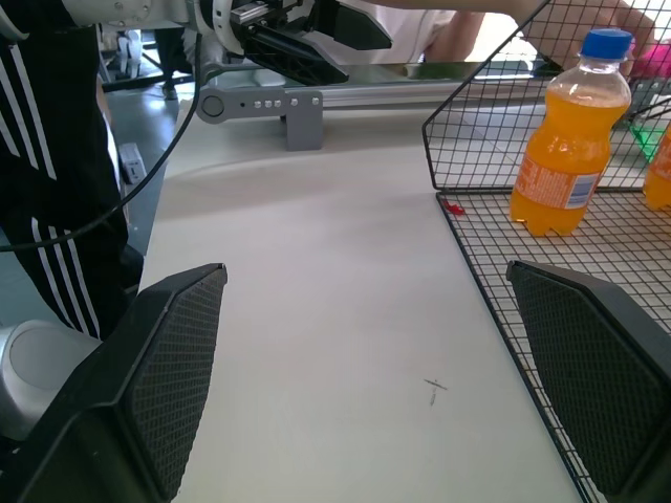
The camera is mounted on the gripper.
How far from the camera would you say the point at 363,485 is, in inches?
8.0 in.
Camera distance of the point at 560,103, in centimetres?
30.7 cm.
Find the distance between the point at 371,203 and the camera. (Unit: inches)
16.1 in.
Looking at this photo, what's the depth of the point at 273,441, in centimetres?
21.9 cm.
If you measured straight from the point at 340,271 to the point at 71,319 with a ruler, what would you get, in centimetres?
86.4 cm.
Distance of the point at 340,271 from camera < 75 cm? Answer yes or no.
Yes.
